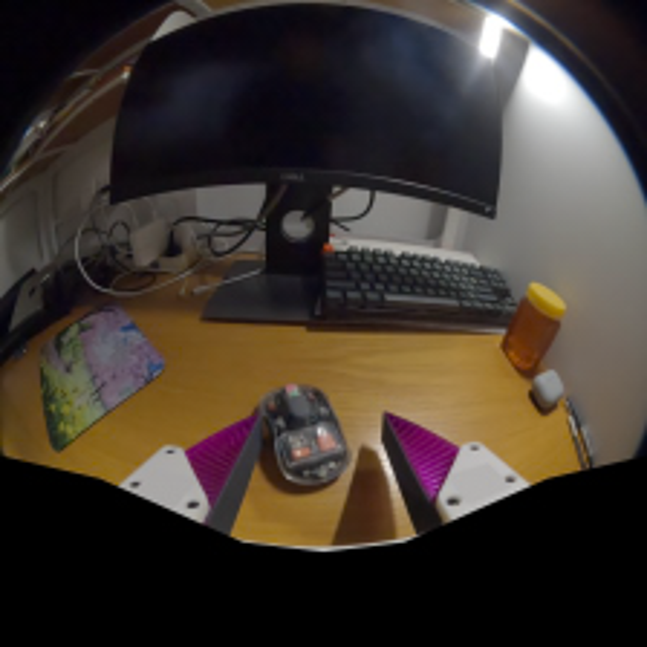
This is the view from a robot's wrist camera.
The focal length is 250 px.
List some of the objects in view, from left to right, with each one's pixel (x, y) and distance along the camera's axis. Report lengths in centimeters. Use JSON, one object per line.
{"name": "white power adapter", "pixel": [148, 244], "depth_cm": 38.7}
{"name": "transparent computer mouse", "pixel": [310, 446], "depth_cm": 17.2}
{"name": "black mechanical keyboard", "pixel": [359, 284], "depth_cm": 32.8}

